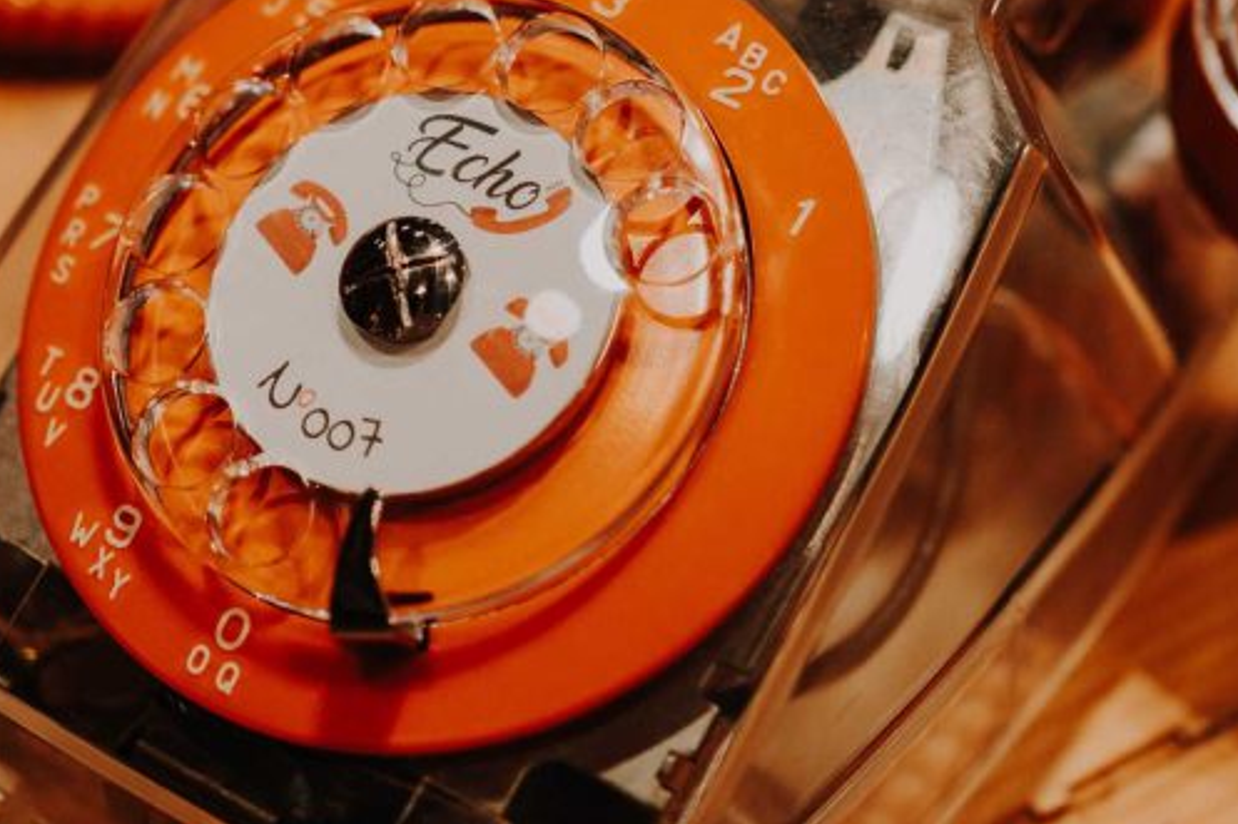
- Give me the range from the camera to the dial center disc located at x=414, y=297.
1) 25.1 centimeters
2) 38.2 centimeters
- 2)
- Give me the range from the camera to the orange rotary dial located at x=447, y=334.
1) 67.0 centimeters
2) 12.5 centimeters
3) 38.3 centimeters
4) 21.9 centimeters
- 3)
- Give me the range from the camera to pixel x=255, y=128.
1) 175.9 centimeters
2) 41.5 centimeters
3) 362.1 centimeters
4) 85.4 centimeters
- 2)
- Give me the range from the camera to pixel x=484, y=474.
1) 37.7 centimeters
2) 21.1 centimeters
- 1)
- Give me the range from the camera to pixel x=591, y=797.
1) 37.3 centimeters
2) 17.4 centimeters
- 1)
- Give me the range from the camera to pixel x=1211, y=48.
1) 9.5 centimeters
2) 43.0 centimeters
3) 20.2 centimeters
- 2)
